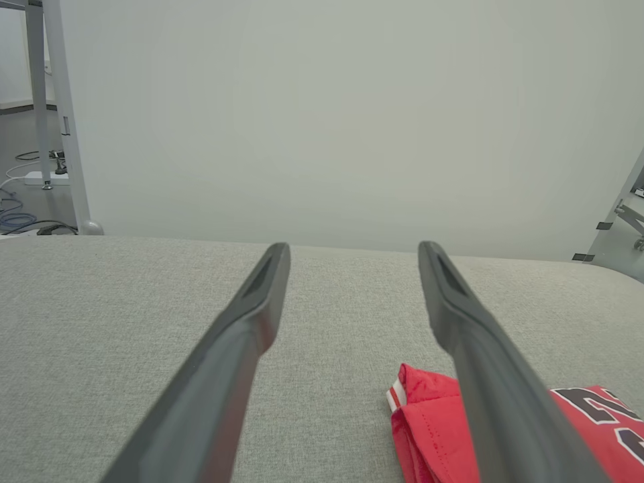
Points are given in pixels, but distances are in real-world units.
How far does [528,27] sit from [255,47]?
0.494 meters

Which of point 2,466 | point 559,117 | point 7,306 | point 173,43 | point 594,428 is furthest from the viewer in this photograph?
point 559,117

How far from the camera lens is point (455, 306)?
0.257 feet

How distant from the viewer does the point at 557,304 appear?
0.428 meters

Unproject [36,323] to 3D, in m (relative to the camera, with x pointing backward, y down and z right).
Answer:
(-0.296, 0.073, -0.253)

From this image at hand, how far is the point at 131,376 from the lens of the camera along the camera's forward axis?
259 millimetres

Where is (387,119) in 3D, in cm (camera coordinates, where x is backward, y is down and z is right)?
(-62.2, -23.9, 12.7)

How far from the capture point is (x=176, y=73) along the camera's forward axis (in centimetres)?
57.5

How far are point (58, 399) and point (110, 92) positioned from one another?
21.74 inches

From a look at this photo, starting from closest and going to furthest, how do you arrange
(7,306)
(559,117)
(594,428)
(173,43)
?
(594,428)
(7,306)
(173,43)
(559,117)

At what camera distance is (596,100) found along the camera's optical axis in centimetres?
61.4

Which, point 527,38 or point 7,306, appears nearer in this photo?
point 7,306

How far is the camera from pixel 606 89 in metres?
0.604

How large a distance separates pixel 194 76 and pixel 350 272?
0.449 metres

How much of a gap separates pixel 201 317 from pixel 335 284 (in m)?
0.153

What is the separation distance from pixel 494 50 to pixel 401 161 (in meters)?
0.260

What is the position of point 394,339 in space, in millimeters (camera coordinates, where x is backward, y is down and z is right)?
(-324, 97, 72)

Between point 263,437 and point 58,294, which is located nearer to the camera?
point 263,437

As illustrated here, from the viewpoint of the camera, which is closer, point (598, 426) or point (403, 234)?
point (598, 426)

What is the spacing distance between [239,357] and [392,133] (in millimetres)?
633

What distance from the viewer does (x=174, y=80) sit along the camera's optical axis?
0.580 metres

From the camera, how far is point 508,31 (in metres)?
0.552

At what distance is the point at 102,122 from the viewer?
2.012 ft
